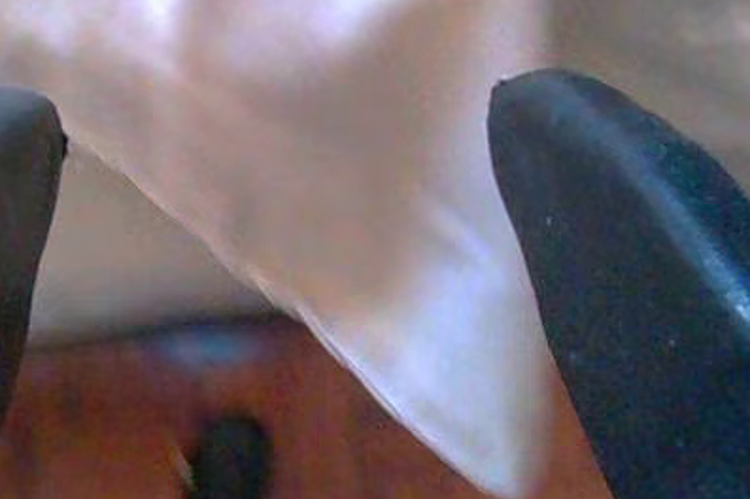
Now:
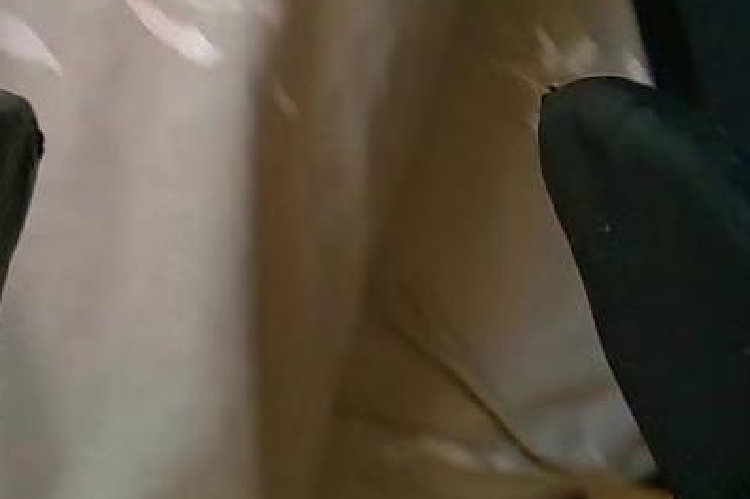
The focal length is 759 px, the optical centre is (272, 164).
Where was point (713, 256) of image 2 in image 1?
on the gripper
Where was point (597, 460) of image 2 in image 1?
out of view
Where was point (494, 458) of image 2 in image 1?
out of view
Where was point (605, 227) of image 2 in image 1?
on the gripper
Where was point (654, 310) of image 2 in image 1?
on the gripper
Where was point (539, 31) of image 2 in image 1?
out of view
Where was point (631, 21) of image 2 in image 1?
out of view
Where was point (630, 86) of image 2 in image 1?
on the gripper
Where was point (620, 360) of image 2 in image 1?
on the gripper
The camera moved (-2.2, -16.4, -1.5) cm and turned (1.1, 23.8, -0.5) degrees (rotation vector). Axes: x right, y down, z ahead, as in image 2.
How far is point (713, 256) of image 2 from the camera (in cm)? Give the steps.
Same point in image 1: it moves with the camera, so can't triangulate
Estimated depth ≈ 6.8 cm
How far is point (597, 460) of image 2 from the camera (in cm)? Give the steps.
Same point in image 1: out of view, so can't triangulate
Estimated depth ≈ 36.7 cm
